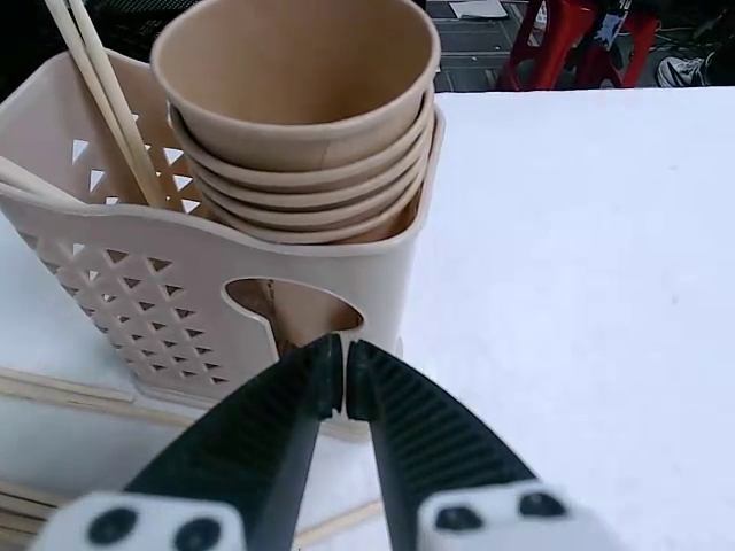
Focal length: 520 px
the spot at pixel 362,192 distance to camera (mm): 139
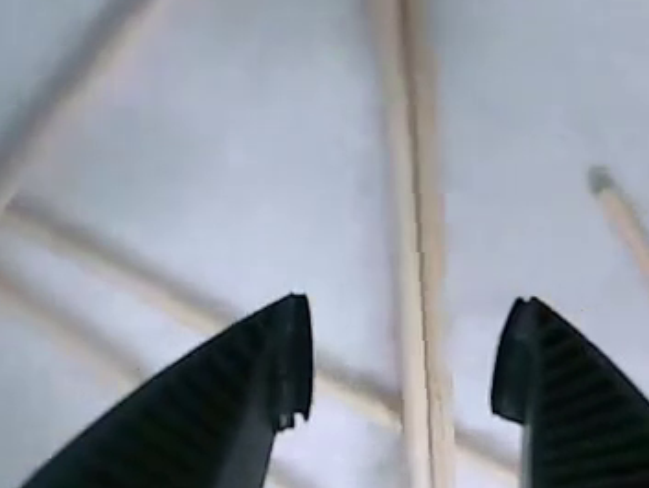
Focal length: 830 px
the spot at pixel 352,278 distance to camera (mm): 185
